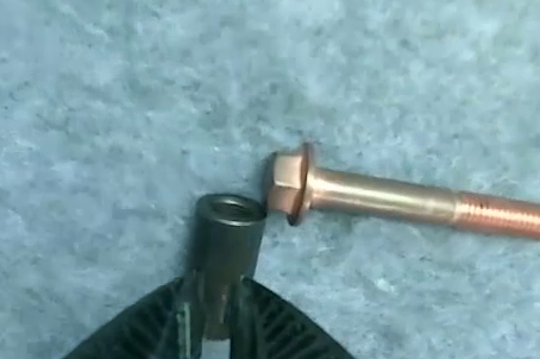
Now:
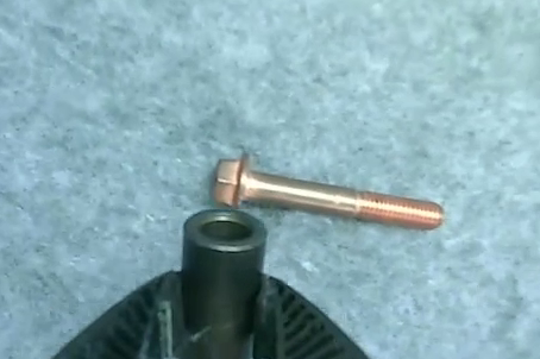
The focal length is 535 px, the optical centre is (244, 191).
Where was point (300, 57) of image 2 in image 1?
[382, 13]
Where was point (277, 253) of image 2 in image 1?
[345, 268]
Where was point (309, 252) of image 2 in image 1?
[382, 265]
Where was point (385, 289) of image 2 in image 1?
[479, 312]
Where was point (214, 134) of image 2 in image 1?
[265, 116]
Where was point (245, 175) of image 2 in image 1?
[311, 175]
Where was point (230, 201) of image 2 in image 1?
[290, 209]
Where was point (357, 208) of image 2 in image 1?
[455, 215]
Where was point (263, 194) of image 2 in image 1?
[332, 198]
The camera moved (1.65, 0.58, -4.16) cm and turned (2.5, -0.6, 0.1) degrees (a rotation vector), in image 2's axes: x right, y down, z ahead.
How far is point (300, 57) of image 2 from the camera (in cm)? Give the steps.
Same point in image 1: (382, 13)
Lens distortion: small
Without the rotation = (382, 13) rotated by (-2.5, 0.6, -0.1) degrees = (386, 38)
Shift in x = 386 − 300 = 86 px
Pixels from centre = 386 − 244 = 142 px
Depth = (focal length × move right − pixels from centre × move ahead) / shift = (535 × 1.65 − 142 × (-4.16)) / 86 = (882.75 − (-590.72)) / 86 = 1473.47 / 86 = 17.1 cm
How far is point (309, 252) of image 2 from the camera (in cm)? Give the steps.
Same point in image 1: (382, 265)
Lens distortion: small
Without the rotation = (382, 265) rotated by (-2.5, 0.6, -0.1) degrees = (389, 289)
Shift in x = 389 − 309 = 80 px
Pixels from centre = 389 − 244 = 145 px
Depth = (focal length × move right − pixels from centre × move ahead) / shift = (535 × 1.65 − 145 × (-4.16)) / 80 = (882.75 − (-603.2)) / 80 = 1485.95 / 80 = 18.6 cm
